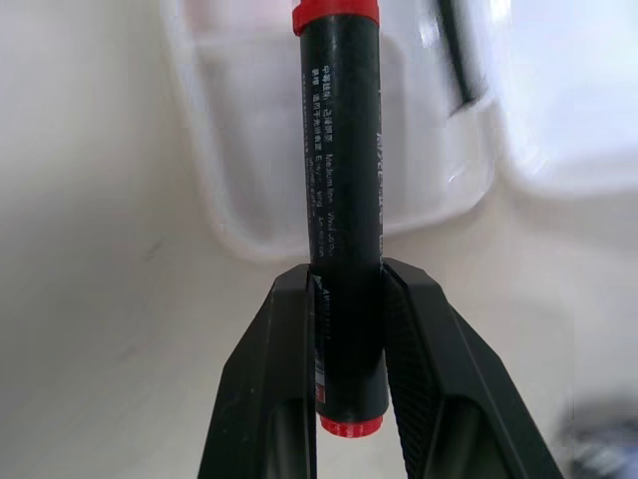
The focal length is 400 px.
The picture puts the spot at pixel column 520, row 222 at a depth of 14.6 cm.
The range from the camera to the spot at pixel column 323, row 407 is 9.5 cm.
The camera is separated from the black barrel at column 339, row 179 by 8.5 cm.
Of the spot at pixel column 120, row 72 and the spot at pixel column 345, row 48, the one farther from the camera is the spot at pixel column 120, row 72.
Going straight from the spot at pixel column 463, row 72 to the black barrel at column 339, row 179 covers 7.9 cm.
The camera is separated from the spot at pixel column 463, row 72 by 13.2 cm.
The spot at pixel column 250, row 53 is at a depth of 12.5 cm.
The z-distance from the camera to the spot at pixel column 322, row 331 is 9.1 cm.
